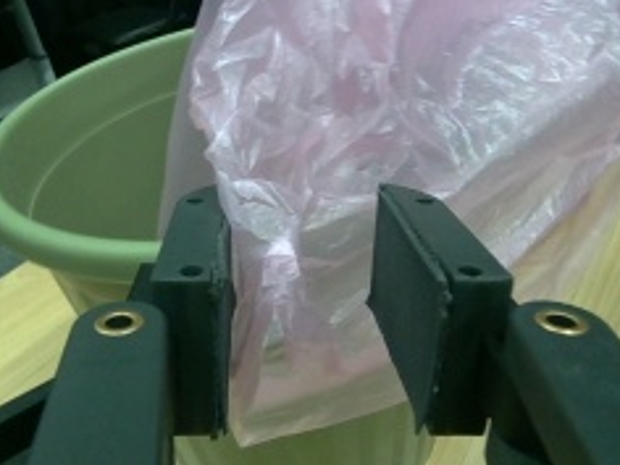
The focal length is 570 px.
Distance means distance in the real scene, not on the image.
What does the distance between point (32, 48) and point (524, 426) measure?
6.914 feet

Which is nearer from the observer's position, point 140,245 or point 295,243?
point 295,243

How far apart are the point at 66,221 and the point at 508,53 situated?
21.1 cm

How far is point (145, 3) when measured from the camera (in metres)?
2.133

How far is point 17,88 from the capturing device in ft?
6.091

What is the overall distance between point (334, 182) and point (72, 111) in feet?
0.698

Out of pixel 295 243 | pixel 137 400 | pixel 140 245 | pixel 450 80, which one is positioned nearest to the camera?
pixel 137 400

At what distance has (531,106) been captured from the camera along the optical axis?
0.409ft

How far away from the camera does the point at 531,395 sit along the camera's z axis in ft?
0.225

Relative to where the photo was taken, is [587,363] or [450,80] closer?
[587,363]

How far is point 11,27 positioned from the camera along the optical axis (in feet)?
6.048

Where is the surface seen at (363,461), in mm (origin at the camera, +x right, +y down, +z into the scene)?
(23, 100, 252)

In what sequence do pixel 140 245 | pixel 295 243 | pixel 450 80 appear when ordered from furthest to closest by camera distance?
pixel 140 245 > pixel 450 80 > pixel 295 243

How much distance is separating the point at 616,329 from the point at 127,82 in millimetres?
329

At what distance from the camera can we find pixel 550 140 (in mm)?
125

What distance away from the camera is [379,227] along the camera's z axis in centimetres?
10.3

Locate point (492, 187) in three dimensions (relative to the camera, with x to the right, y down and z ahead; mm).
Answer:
(37, -9, 121)

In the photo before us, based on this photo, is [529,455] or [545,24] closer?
[529,455]

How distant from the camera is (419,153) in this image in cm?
11.9

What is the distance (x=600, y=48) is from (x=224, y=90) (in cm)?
8.4

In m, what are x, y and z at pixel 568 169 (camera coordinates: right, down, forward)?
(0.057, -0.014, 0.131)

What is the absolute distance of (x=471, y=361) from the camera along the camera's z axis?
0.270ft
